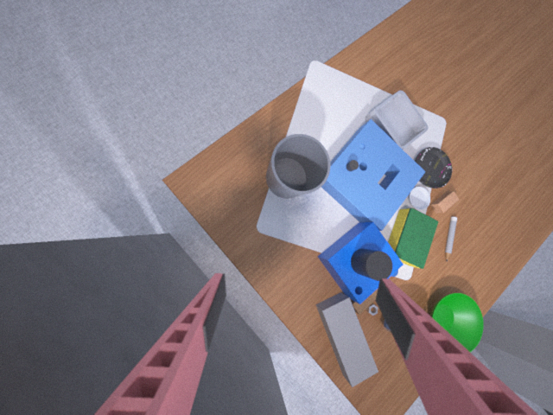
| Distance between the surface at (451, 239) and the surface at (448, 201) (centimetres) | 8.4 |
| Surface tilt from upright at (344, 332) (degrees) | 90 |
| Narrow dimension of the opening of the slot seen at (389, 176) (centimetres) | 2.2 |
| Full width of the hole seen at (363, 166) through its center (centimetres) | 1.7 |
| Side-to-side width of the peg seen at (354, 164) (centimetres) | 1.9 |
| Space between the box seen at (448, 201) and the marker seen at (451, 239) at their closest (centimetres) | 2.8 |
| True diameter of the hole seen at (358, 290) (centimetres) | 1.5 |
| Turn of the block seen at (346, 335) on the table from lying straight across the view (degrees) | 68 |
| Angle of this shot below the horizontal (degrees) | 79 |
